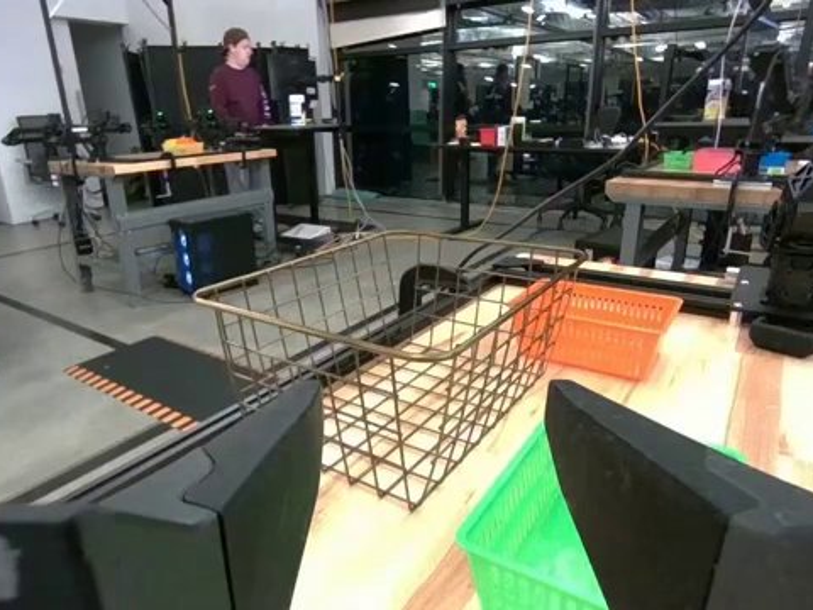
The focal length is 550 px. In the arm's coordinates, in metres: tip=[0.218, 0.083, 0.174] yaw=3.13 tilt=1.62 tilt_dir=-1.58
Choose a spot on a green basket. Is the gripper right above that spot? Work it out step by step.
Green basket: at (519, 541)
Where the gripper would land: below the image
Error right in the image ≈ 0.063 m
Error up in the image ≈ 0.160 m
Image right, in the arm's axes = (cos(yaw), sin(yaw)) = (cos(3.13), sin(3.13)) = (-1.000, 0.012)
Image up, in the arm's axes = (-sin(yaw), cos(yaw)) = (-0.012, -1.000)
Move = error right * image right + error up * image up = 0.063 * (-1.000, 0.012) + 0.160 * (-0.012, -1.000) = (-0.065, -0.159) m
Target = tip + move = (0.218, 0.083) + (-0.065, -0.159) = (0.153, -0.076) m
Distance to move = sqrt((-0.065)^2 + (-0.159)^2) = 0.172 m
Lined up (within 0.02 m)? 0.172 >= 0.02, so no
